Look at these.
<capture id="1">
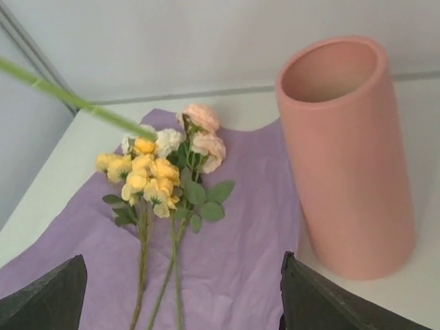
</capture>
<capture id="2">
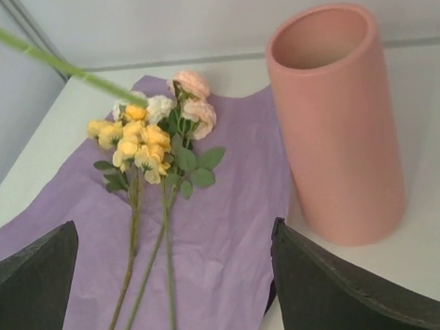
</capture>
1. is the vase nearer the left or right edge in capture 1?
right
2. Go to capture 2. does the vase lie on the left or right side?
right
